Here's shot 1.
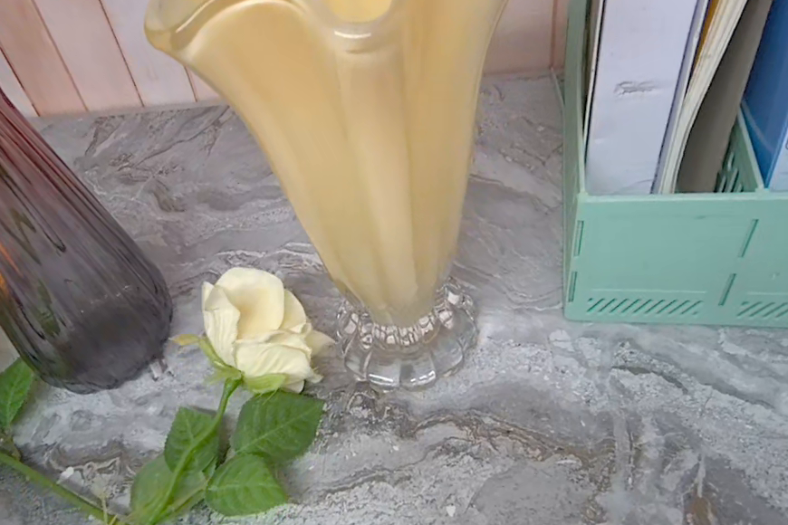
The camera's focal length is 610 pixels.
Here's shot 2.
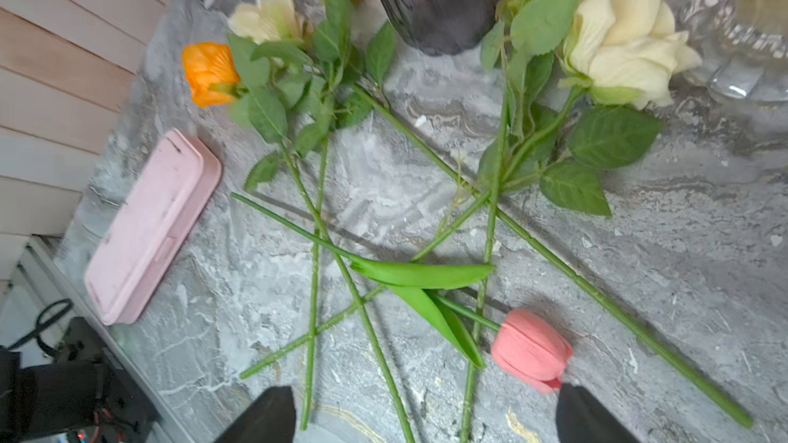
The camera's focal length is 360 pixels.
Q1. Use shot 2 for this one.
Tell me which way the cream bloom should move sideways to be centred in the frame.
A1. Left.

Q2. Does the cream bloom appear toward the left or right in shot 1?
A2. Left.

